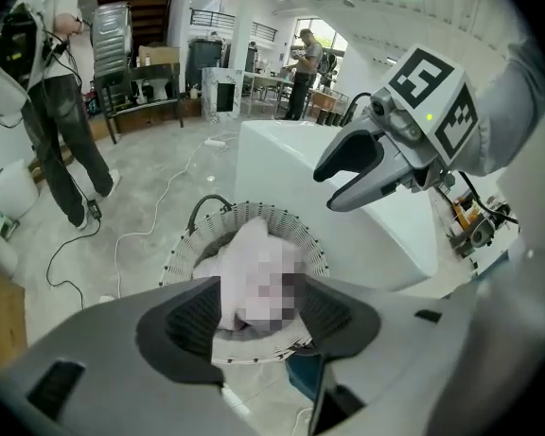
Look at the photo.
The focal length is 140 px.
What is the distance between the camera and the spot at pixel (x=208, y=156)? Answer in a sentence.
Its depth is about 118.0cm.
Find the basket and give the pixel.
(x=182, y=247)
Tell me if the spot at pixel (x=273, y=135) is nearer to the camera than 20cm.
no
